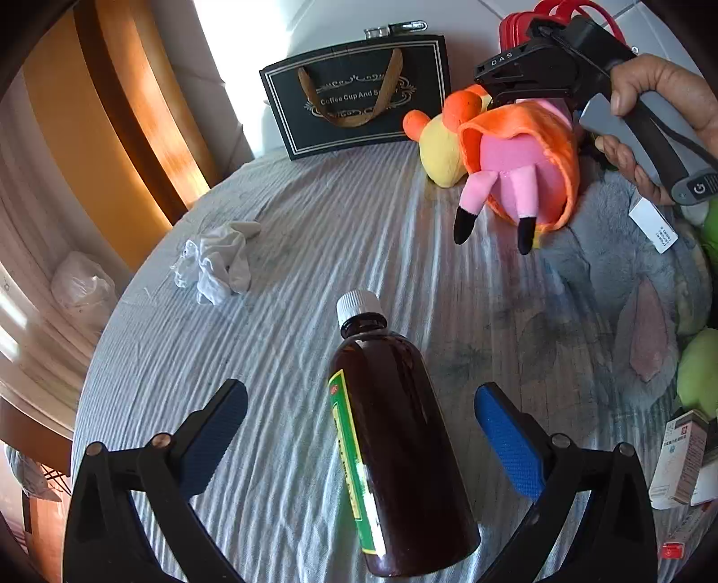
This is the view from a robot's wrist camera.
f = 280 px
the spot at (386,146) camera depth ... 0.372 meters
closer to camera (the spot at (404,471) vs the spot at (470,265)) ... the spot at (404,471)
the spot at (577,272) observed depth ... 0.158 meters
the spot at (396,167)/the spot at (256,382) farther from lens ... the spot at (396,167)
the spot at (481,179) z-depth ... 0.156 meters
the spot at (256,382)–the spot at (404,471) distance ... 0.130 meters
